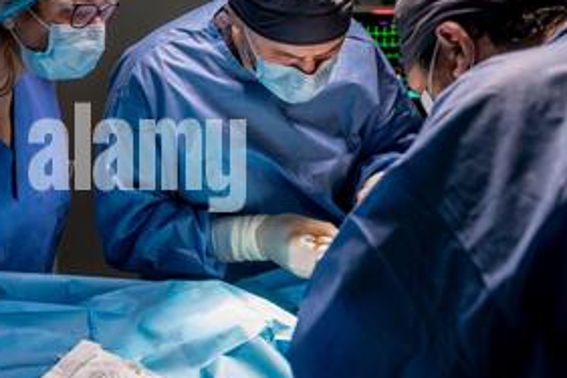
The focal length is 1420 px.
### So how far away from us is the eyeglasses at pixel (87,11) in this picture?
Its depth is about 91.5 in.

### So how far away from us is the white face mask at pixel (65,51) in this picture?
Its depth is about 92.0 in.

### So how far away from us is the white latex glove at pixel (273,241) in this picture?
Its depth is about 87.9 in.

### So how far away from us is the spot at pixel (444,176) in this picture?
Its depth is about 63.2 in.

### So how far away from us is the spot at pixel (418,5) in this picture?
Its depth is about 74.7 in.

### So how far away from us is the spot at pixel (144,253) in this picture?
Its depth is about 91.4 in.

